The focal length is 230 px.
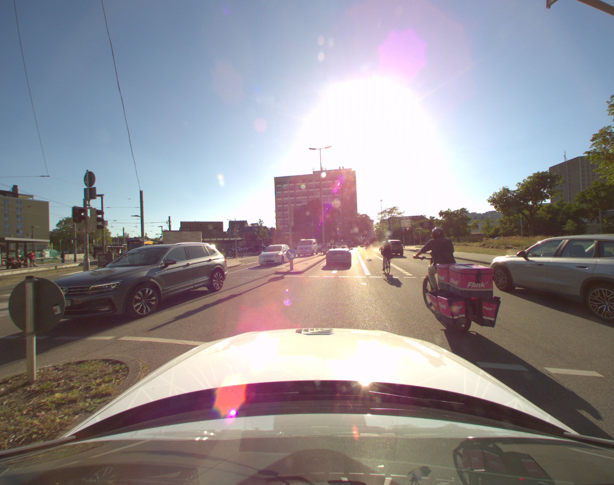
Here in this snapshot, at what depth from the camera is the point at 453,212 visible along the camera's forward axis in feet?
257

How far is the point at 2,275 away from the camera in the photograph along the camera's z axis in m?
18.3

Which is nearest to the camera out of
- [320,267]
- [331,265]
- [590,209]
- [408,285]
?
[408,285]

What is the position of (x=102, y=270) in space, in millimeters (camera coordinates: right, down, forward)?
(-4856, 683, 5349)

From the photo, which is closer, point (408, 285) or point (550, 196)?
point (408, 285)

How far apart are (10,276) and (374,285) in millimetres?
27720

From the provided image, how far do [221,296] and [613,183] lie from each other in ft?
114

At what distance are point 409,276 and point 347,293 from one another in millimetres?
4418

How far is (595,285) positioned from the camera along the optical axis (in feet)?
14.3

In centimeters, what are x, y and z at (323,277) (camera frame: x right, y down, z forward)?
(53, 155, 1004)

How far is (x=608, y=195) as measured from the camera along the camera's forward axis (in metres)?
64.4

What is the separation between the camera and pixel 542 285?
5554 mm

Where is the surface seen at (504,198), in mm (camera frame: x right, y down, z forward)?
(32375, -7016, 38413)

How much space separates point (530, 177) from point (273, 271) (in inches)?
1741

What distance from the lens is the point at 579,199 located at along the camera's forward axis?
73.2 m

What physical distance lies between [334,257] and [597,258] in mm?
10706

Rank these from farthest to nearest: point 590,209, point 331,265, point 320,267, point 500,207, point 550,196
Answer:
point 590,209, point 500,207, point 550,196, point 331,265, point 320,267

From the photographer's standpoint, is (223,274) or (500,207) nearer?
(223,274)

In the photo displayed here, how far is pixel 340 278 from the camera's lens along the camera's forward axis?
379 inches

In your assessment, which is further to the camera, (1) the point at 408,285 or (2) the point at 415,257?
(1) the point at 408,285

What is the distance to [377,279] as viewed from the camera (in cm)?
934

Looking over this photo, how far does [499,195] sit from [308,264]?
41.7m

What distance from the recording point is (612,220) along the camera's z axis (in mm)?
67013
